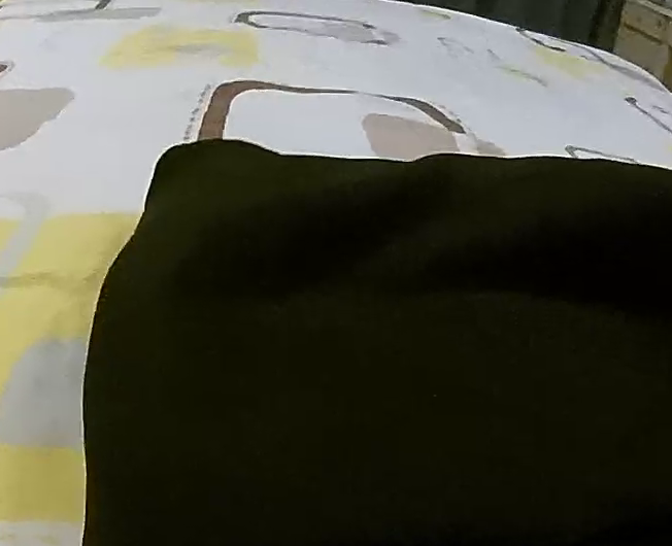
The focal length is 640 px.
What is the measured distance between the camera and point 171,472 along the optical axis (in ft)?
0.503

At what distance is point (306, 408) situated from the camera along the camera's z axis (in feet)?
0.586

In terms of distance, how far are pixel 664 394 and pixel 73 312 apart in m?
0.250

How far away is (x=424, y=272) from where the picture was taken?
24.2 centimetres

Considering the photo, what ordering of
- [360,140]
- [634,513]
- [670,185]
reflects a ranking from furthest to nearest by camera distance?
[360,140], [670,185], [634,513]

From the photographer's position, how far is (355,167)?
27.9 cm

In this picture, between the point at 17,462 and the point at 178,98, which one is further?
the point at 178,98

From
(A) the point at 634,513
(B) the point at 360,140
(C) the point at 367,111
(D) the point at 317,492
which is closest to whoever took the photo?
(D) the point at 317,492

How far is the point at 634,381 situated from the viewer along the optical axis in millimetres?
220

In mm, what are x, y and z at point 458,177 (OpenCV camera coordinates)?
(54, -43, 274)

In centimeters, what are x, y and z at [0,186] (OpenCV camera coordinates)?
(-21.0, -6.5, 36.4)

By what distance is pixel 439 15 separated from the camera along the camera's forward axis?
1.406 meters

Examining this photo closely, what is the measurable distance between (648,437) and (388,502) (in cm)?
10.7

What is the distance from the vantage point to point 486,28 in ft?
4.575

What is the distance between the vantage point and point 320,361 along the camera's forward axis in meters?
0.196

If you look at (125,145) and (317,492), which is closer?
(317,492)

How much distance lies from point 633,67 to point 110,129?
156.7 cm

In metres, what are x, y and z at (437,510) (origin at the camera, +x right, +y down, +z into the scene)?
(0.029, 0.062, 0.160)

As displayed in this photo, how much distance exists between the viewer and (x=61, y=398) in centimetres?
21.9

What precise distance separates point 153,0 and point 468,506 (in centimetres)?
118.5

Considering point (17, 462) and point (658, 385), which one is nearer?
point (17, 462)

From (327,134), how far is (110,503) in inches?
16.03

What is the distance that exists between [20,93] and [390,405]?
52.0 centimetres
